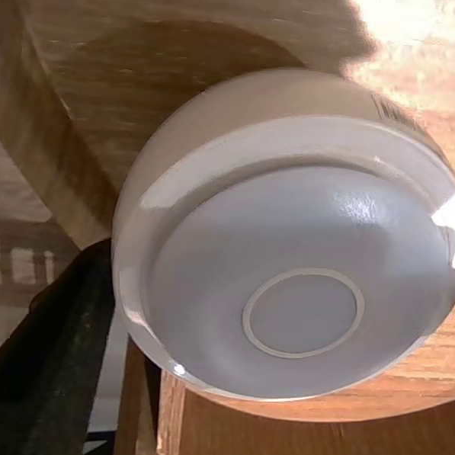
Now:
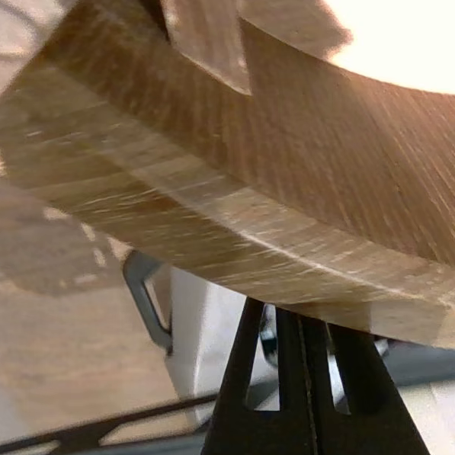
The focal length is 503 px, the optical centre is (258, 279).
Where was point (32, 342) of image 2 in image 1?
out of view
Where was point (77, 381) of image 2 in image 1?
out of view
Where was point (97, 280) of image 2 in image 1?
out of view
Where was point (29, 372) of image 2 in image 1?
out of view
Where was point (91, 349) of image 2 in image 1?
out of view
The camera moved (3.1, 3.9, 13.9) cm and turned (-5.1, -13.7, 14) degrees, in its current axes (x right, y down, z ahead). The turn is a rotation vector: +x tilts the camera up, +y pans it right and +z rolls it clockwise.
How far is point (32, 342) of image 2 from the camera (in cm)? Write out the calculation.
In image 1: out of view, so can't triangulate
Depth ≈ 104.3 cm
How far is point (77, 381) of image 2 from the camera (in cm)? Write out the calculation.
In image 1: out of view, so can't triangulate
Depth ≈ 112.9 cm
